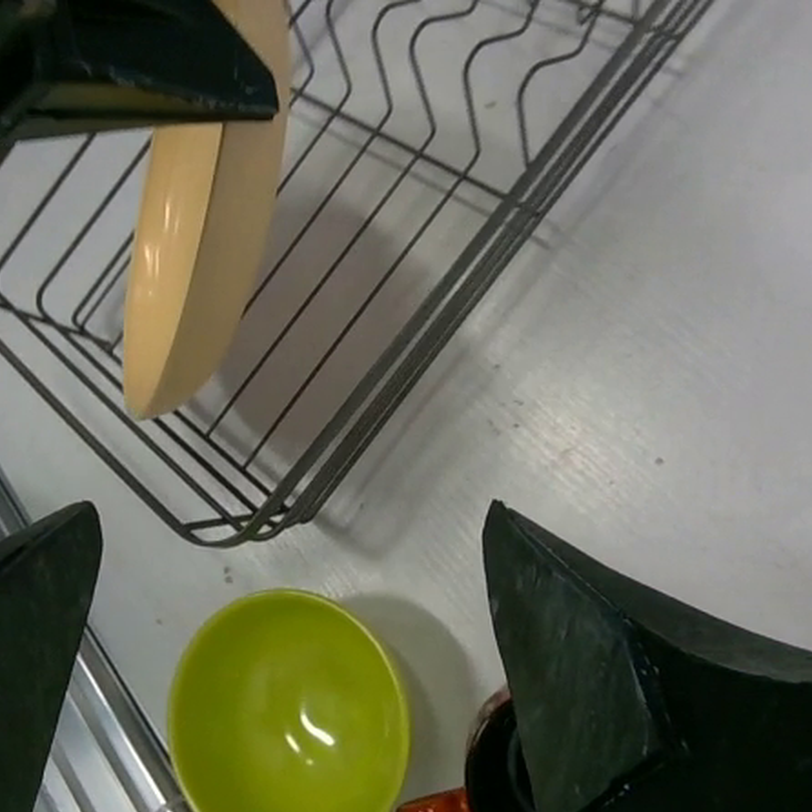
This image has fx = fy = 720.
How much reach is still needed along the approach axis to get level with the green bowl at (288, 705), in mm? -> Around 37 millimeters to go.
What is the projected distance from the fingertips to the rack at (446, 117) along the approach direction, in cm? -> Close to 31.6 centimeters.
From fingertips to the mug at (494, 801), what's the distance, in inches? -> The fingertips are 7.4 inches from the mug at (494, 801).
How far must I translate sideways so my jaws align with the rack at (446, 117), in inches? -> Probably 3.1 inches right.
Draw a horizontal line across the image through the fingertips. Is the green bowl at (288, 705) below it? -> Yes.
